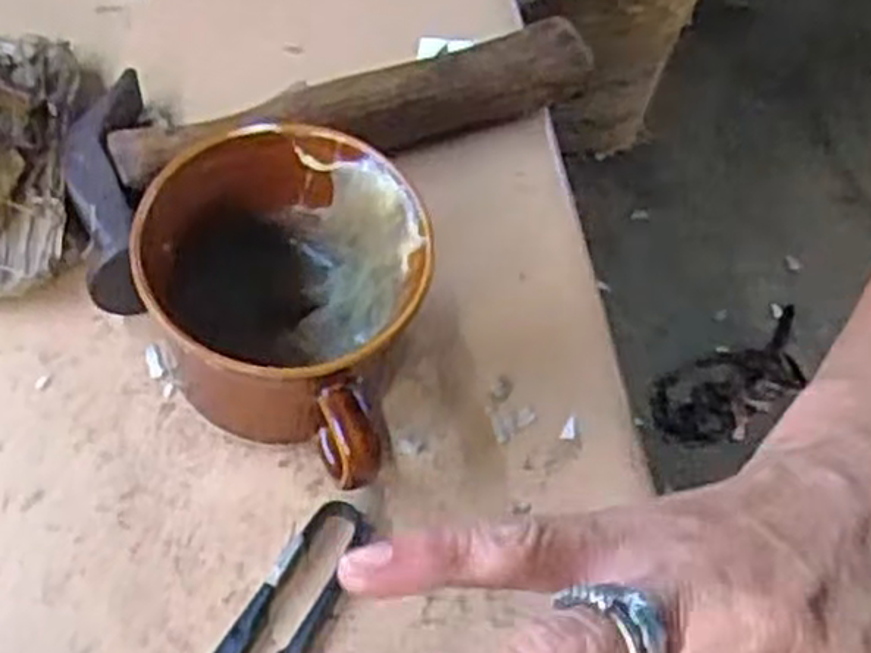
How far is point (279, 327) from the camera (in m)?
0.31
